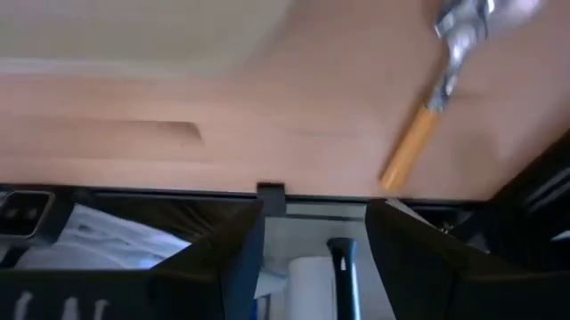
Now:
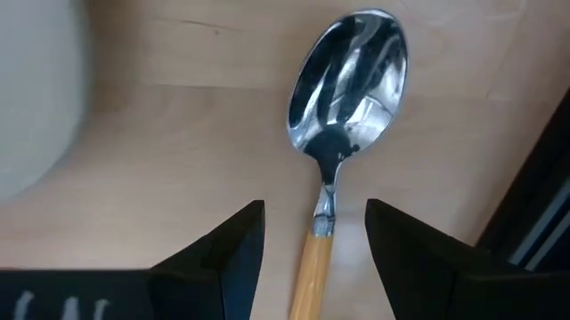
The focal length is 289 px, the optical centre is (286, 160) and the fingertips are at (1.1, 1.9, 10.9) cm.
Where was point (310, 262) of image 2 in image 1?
[416, 131]
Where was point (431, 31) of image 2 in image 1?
out of view
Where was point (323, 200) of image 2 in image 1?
[441, 81]
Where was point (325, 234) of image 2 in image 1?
[437, 108]
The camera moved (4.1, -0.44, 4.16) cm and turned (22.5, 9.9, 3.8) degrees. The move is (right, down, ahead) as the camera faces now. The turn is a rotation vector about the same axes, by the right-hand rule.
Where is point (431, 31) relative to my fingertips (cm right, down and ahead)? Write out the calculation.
In image 1: out of view, so can't triangulate
Estimated depth ≈ 9.6 cm
Right of the camera = (x - centre x) · depth / focal length = (431 - 286) · 9.6 / 289 = 4.8 cm
Down from the camera = (y - centre y) · depth / focal length = (31 - 160) · 9.6 / 289 = -4.3 cm
Offset = (right, down, depth) - fingertips = (4.8, -4.3, 9.6) - (1.1, 1.9, 10.9) = (3.7, -6.2, -1.3) cm
Between the fingers? no
